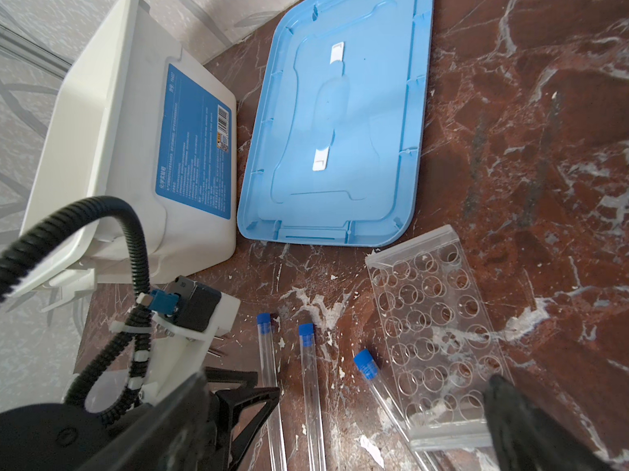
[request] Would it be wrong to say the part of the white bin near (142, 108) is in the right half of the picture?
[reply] yes
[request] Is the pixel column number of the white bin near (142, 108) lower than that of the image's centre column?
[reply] yes
